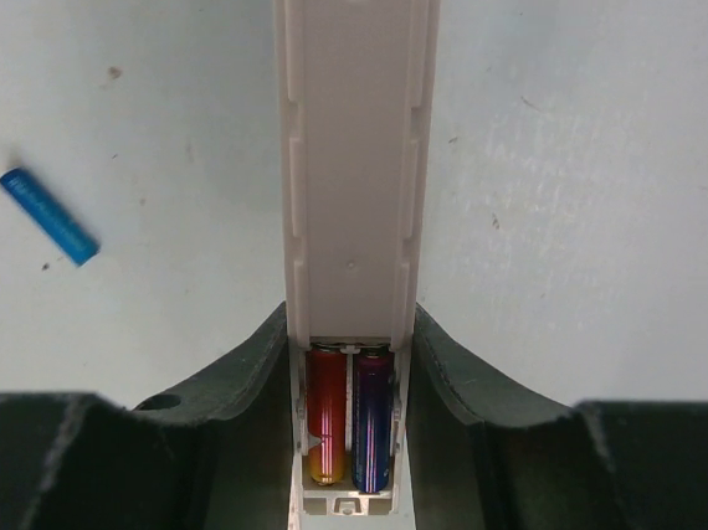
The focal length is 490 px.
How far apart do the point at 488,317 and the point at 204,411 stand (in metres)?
0.141

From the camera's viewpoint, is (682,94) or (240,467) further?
(682,94)

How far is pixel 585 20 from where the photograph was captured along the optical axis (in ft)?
0.473

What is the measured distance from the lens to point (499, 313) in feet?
0.618

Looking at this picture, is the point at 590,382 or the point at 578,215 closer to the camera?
the point at 578,215

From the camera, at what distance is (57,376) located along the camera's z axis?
0.761 feet

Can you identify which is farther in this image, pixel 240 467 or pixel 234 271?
pixel 234 271

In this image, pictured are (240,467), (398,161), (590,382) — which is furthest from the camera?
(590,382)

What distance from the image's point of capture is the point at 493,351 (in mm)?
196

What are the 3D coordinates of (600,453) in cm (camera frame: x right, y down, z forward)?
(1.8, 1.4, 3.6)

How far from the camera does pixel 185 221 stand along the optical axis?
18.9 cm

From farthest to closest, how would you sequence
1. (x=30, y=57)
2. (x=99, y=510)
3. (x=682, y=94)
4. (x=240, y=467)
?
(x=30, y=57) > (x=682, y=94) > (x=240, y=467) > (x=99, y=510)

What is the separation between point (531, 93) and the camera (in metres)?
0.154

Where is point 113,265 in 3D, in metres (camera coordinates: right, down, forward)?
(-0.100, 0.000, 0.202)

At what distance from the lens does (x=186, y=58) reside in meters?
0.164

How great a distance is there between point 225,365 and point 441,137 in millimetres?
108

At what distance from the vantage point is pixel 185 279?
0.200 m

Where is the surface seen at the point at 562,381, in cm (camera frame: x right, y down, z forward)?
(8.5, 4.8, 19.7)

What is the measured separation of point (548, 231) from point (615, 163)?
3.1 cm

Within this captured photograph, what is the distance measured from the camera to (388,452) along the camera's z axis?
0.128 meters

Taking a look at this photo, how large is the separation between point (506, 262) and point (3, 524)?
16.9cm

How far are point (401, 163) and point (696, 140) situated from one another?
4.54 inches

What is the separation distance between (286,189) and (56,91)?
127mm
